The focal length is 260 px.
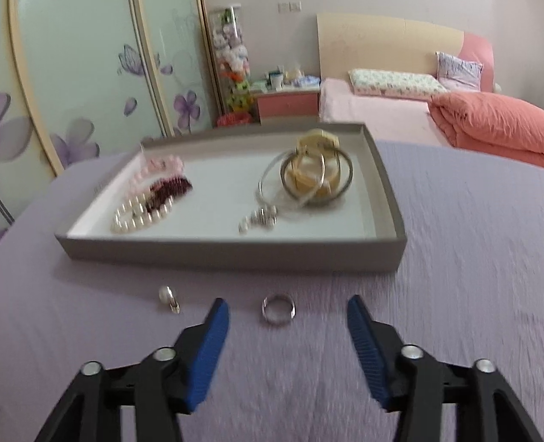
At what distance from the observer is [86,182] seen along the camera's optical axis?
1.249 ft

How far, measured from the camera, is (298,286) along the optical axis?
0.574 feet

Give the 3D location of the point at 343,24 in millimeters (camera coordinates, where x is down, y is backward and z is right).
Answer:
(-1465, -1496, 496)

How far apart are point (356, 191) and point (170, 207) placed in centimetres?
18.8

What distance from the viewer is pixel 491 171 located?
0.25 meters

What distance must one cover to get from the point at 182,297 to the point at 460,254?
218 millimetres

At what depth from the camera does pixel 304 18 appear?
156.3cm

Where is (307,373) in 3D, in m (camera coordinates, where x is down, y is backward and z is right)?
(0.085, -0.128, 0.019)

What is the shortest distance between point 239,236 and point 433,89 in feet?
5.69

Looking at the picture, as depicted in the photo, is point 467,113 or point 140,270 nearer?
point 140,270

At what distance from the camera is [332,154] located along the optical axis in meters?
0.25

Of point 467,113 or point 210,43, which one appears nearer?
point 467,113

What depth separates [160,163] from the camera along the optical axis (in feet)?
1.11

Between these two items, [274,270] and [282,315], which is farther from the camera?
[274,270]

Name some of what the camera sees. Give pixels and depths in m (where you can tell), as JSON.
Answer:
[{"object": "silver ring", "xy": [278, 310]}, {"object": "grey tray", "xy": [228, 252], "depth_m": 0.174}, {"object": "purple cloth table", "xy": [502, 257], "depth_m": 0.158}, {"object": "pearl earring", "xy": [168, 297], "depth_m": 0.172}]

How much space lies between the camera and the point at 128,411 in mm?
114

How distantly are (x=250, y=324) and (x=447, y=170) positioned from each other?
27.8 cm

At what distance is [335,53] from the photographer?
165.3 centimetres
